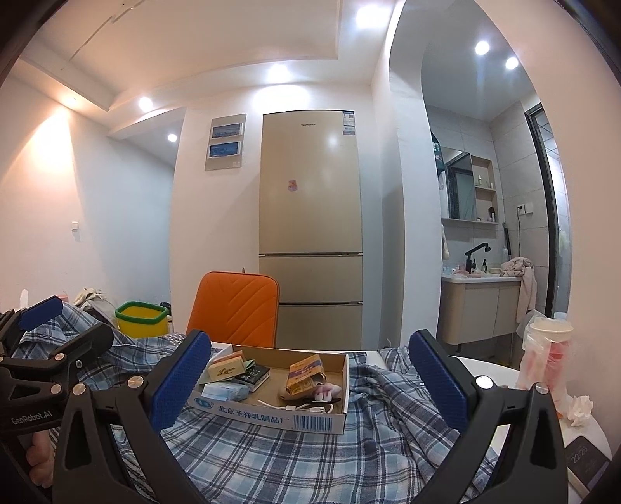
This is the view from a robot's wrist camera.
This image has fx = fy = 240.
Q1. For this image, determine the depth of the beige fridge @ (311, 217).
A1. Roughly 45.6 in from the viewpoint.

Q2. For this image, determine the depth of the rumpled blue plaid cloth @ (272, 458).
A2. Roughly 8.0 in from the viewpoint.

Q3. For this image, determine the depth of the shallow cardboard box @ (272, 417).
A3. Roughly 10.2 in from the viewpoint.

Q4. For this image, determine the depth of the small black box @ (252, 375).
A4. Roughly 14.5 in from the viewpoint.

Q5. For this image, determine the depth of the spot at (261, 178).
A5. Roughly 45.8 in from the viewpoint.

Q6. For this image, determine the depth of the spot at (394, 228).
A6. Roughly 55.5 in from the viewpoint.

